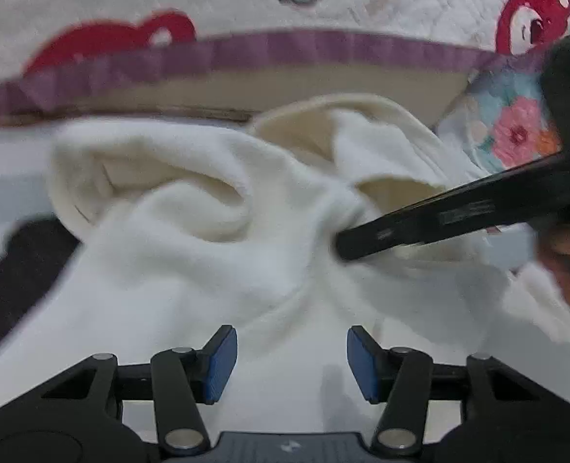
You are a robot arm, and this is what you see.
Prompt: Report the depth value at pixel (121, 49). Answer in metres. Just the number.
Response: 0.336

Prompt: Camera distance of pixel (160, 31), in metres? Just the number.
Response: 0.342

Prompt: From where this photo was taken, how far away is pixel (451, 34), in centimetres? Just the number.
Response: 46.7

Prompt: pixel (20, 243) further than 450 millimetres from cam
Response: no

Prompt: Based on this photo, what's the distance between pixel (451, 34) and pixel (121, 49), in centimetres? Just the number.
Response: 47.1

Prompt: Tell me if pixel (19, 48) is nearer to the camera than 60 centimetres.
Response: yes

